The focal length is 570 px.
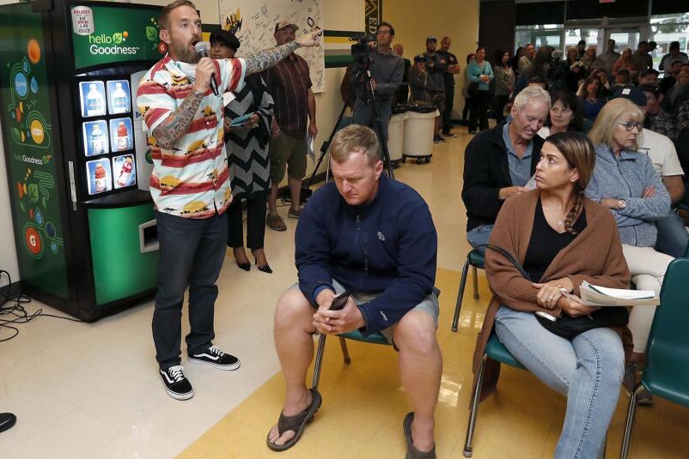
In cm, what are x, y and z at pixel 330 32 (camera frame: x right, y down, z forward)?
(-15, -209, 602)

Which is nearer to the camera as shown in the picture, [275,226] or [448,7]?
[275,226]

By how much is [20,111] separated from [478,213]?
7.97 ft

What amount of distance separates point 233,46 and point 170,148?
1.33 m

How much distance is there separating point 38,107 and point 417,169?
4750 mm

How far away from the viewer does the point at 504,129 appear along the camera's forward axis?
2876mm

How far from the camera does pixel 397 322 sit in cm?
195

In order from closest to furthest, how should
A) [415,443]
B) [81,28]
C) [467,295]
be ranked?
[415,443]
[81,28]
[467,295]

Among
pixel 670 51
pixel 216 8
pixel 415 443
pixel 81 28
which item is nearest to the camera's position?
pixel 415 443

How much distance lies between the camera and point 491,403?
7.75 ft

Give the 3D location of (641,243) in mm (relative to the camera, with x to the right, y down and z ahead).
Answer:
(1339, 62, 2589)

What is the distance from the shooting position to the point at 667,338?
180 cm

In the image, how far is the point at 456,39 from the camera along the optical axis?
10.9 metres

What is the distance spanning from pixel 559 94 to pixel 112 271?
2602 millimetres

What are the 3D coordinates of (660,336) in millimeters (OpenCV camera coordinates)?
(991, 337, 1803)

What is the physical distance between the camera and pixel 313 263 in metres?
2.11

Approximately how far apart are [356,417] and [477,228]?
1178 mm

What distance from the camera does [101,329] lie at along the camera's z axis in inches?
117

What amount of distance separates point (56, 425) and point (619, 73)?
627 centimetres

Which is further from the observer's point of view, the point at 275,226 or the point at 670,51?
the point at 670,51

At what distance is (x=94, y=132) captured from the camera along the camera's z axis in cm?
284

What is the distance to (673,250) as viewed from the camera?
9.16ft

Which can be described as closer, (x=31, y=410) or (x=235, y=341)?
(x=31, y=410)
